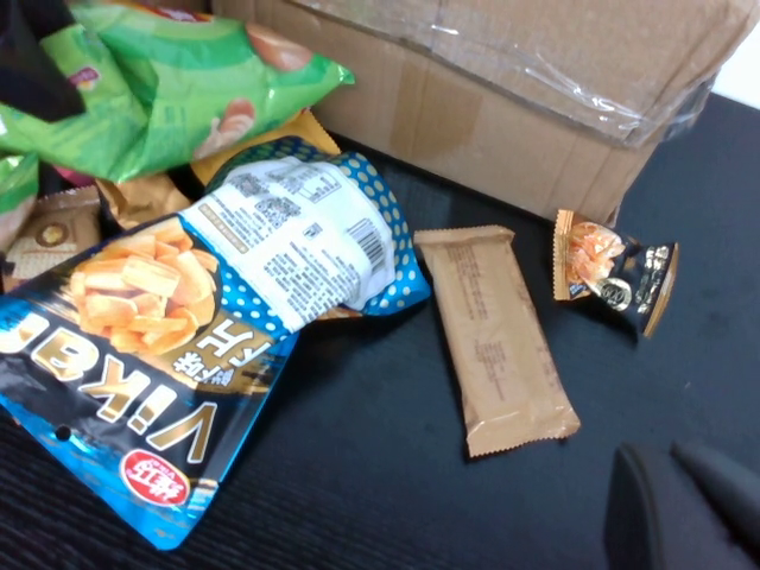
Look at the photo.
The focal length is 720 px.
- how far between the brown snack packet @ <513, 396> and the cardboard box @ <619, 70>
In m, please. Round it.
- 0.18 m.
